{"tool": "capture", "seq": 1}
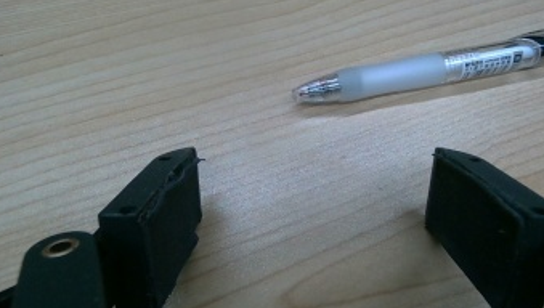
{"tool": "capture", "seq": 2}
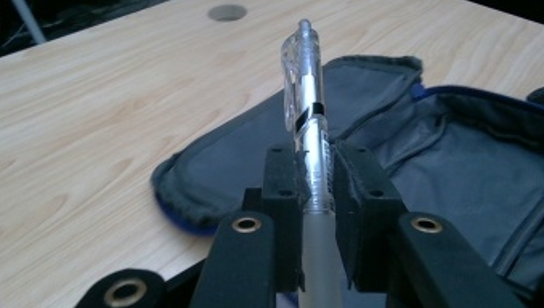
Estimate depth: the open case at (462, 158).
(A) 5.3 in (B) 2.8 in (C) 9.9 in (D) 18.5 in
(C)
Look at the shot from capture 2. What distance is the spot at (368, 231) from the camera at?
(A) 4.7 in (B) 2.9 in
(B)
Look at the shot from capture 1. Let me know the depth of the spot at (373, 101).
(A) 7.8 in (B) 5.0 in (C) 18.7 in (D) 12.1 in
(B)
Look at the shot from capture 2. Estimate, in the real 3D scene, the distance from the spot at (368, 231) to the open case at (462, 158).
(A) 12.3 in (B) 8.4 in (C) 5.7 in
(B)
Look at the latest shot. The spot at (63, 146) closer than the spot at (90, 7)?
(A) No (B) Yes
(B)
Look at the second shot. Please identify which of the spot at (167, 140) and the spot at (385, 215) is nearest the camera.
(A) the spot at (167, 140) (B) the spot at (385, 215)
(B)
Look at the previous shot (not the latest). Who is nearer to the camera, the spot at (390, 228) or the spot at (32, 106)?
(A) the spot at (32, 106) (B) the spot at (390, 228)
(B)
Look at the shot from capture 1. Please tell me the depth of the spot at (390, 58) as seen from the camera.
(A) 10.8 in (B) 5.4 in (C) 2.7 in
(B)
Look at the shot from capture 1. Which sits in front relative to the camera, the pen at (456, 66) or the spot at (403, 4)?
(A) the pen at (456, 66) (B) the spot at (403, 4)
(A)
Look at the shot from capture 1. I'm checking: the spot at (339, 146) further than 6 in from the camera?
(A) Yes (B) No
(B)
